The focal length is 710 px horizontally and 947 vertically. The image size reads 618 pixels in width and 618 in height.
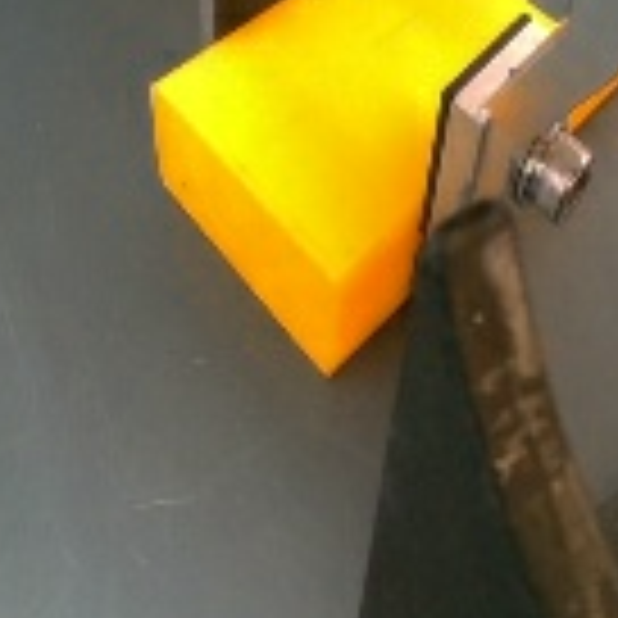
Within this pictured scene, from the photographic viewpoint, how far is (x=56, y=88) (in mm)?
168

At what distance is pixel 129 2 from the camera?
186mm

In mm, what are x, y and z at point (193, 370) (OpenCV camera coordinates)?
(-21, 8, 130)

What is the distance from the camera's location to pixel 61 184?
0.15 meters

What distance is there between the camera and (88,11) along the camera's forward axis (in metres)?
0.18

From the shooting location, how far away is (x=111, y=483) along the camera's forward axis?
0.12 metres

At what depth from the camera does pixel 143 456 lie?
12.1cm

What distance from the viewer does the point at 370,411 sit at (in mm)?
127

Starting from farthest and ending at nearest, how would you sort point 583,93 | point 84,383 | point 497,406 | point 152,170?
point 152,170
point 84,383
point 583,93
point 497,406

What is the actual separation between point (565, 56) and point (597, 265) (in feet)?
0.17

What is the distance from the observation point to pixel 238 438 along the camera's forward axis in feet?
0.40

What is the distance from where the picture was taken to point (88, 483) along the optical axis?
11.8 cm

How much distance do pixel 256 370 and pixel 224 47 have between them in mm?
50

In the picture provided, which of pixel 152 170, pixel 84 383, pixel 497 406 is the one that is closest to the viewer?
pixel 497 406

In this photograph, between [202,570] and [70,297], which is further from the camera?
[70,297]

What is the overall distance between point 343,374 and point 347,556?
2.7 centimetres

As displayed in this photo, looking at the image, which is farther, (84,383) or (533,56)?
(84,383)

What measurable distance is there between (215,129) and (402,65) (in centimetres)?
4.0

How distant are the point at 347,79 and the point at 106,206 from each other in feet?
0.18

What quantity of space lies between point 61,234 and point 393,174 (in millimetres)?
68

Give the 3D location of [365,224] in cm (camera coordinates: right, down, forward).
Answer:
(1.0, -1.1, 12.2)

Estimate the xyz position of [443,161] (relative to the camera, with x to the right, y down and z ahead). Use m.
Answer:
(0.021, -0.018, 0.113)
